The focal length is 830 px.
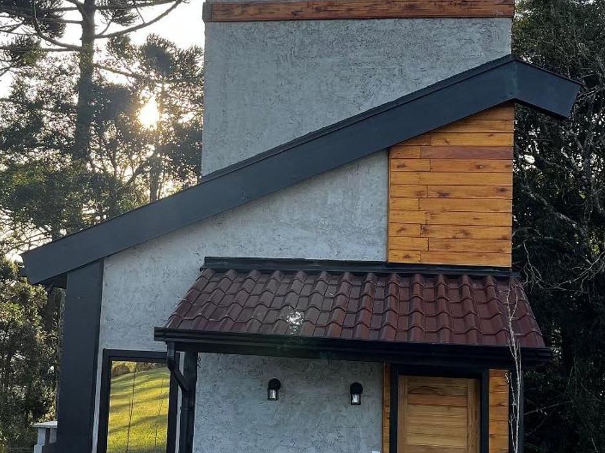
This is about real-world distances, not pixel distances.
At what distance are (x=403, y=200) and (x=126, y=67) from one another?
14284mm

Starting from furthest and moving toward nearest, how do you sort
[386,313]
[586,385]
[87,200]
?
[87,200]
[586,385]
[386,313]

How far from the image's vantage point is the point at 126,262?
7885mm

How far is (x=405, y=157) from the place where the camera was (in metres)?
8.02

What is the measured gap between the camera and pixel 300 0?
32.7ft

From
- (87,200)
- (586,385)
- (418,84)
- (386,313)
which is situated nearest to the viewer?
(386,313)

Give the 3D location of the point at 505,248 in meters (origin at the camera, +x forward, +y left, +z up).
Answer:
(7.96, -1.86, -0.21)

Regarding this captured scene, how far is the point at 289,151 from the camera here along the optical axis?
7798mm

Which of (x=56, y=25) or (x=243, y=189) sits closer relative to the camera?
(x=243, y=189)

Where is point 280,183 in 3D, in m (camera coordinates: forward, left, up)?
(7.81, 0.21, 0.41)

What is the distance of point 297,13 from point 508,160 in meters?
3.35

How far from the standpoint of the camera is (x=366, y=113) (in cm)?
788

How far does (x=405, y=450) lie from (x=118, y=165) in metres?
14.3

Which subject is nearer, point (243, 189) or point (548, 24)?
point (243, 189)

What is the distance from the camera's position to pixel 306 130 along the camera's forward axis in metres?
9.79

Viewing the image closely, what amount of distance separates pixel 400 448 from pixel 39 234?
1563cm

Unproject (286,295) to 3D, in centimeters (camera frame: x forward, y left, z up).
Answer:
(738, 15, -61)

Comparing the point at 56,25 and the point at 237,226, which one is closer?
the point at 237,226

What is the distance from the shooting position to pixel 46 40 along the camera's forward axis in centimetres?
2153

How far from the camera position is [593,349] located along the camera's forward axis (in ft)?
45.2

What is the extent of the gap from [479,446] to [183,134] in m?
14.1

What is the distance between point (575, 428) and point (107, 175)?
12.1m

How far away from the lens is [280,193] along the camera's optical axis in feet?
26.2
